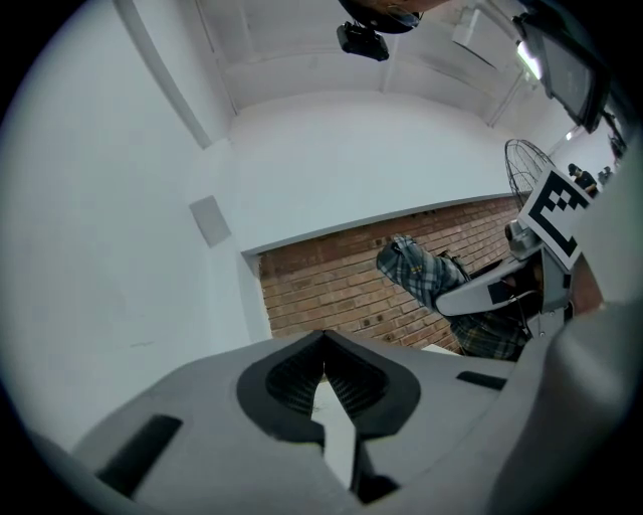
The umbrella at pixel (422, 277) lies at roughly 16.0 cm from the camera.
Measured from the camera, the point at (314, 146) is 88.5 cm away.
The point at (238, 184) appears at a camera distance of 81.5 cm.
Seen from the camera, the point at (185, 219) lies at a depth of 52.8 cm.
